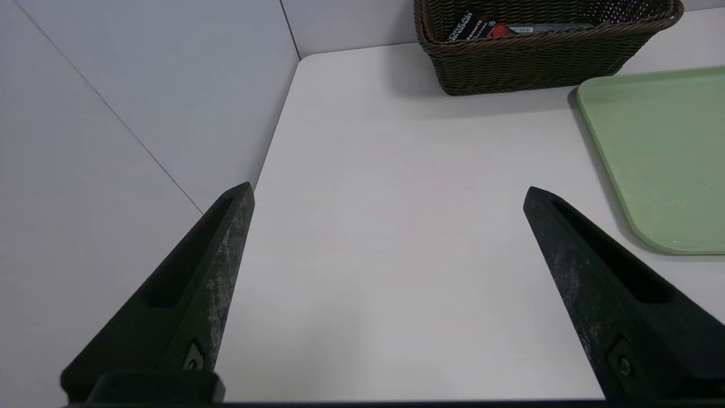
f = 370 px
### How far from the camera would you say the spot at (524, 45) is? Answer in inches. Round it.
17 in

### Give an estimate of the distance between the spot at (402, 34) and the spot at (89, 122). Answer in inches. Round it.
20 in

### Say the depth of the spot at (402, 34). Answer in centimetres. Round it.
63 cm

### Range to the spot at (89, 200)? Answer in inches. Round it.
11 in

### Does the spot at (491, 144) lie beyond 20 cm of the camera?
Yes

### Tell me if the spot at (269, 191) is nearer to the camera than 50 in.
Yes

